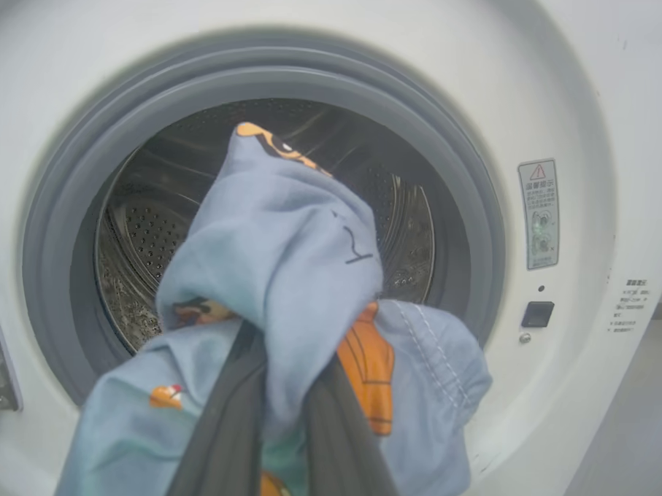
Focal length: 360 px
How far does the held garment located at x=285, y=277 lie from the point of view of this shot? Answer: 79 millimetres from the camera.
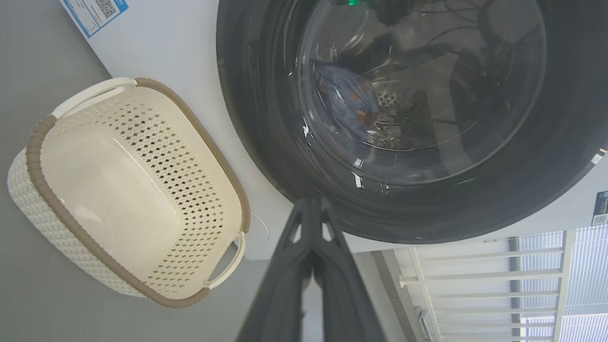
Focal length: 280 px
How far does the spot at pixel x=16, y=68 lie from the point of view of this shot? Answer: 354 millimetres from the camera.
